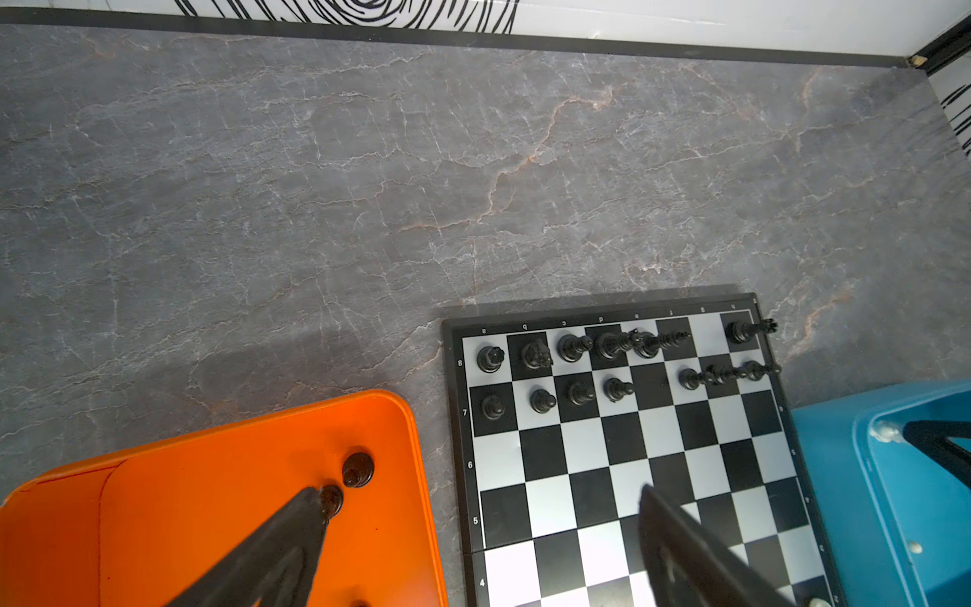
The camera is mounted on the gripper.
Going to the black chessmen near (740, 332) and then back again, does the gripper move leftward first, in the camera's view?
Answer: No.
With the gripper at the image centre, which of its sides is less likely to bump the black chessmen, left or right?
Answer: Left.
